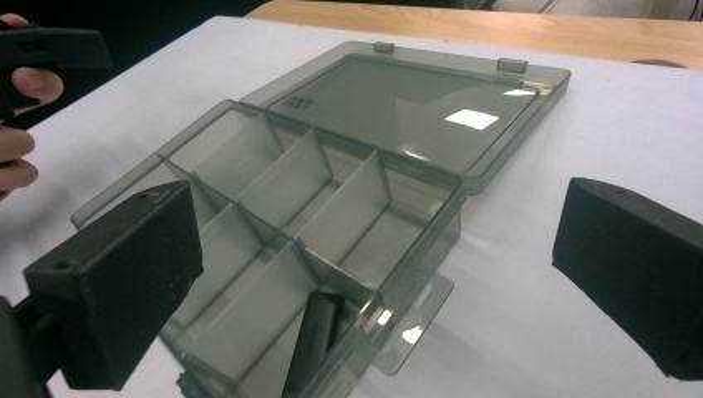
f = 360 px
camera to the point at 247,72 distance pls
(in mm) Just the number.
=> 390
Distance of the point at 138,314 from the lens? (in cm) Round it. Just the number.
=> 6
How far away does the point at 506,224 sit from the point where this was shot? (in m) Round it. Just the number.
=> 0.19
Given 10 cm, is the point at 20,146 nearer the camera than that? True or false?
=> false
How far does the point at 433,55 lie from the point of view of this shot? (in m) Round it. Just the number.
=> 0.31
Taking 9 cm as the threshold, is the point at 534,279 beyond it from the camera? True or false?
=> true
